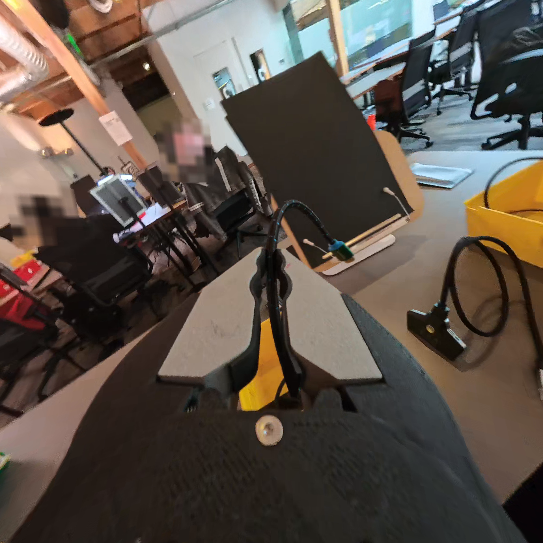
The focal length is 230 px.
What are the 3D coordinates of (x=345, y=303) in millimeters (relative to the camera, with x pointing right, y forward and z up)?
(29, 91, -13)

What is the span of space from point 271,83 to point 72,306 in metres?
2.802

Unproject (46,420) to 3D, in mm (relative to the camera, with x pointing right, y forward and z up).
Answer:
(-665, 673, -440)

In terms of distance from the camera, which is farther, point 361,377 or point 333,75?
point 333,75

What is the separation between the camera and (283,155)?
0.542 m

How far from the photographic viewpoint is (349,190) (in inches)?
21.54

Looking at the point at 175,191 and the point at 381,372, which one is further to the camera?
the point at 175,191

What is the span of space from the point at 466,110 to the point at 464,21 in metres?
0.891

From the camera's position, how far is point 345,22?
4.945 metres

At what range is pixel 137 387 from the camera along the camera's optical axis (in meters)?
0.062

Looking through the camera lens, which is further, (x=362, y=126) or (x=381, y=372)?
(x=362, y=126)

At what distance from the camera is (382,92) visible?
2.441m

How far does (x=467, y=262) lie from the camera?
1.641 feet

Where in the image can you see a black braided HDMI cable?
(296, 203)

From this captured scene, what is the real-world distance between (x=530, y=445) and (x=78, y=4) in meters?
6.927

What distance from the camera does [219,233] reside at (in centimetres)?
196.5

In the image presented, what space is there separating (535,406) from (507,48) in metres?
2.329

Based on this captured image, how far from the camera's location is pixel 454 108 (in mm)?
3075
